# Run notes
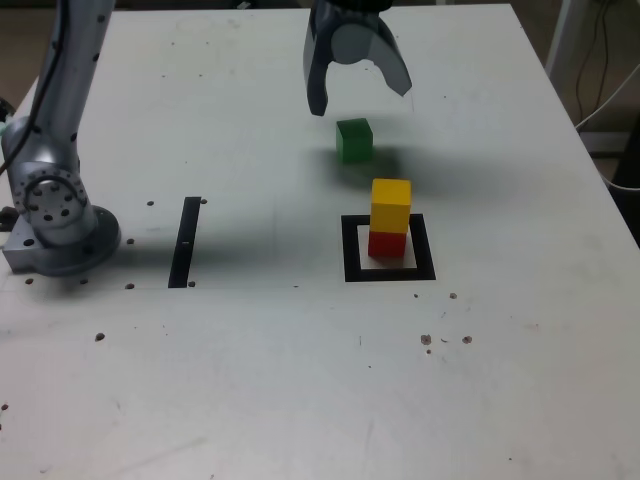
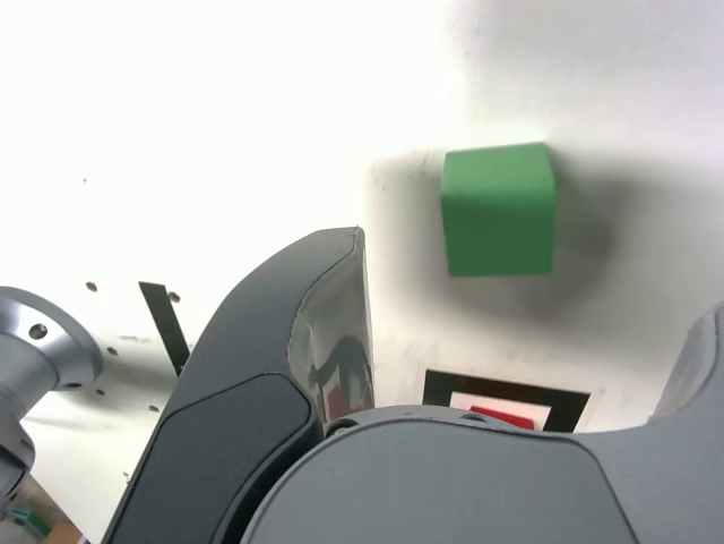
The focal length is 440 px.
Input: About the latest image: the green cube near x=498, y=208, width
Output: Roughly 0.04 meters.
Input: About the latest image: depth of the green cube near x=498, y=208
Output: The camera is 0.16 meters from the green cube near x=498, y=208.
